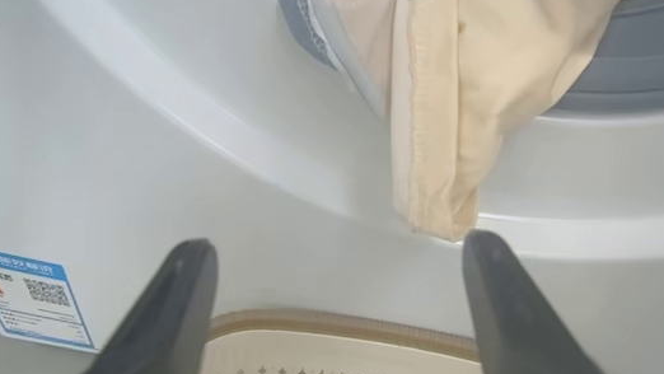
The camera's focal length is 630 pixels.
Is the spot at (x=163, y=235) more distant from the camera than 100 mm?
yes
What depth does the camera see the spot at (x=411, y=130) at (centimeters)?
Approximately 23.5 cm.
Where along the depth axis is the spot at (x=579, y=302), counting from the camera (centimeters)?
Estimated at 33.5 cm.
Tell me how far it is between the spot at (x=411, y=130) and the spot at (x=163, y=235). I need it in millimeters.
That's roughly 165 mm.
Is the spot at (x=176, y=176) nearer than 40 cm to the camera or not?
yes
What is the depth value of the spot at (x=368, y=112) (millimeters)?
Roughly 280 mm.
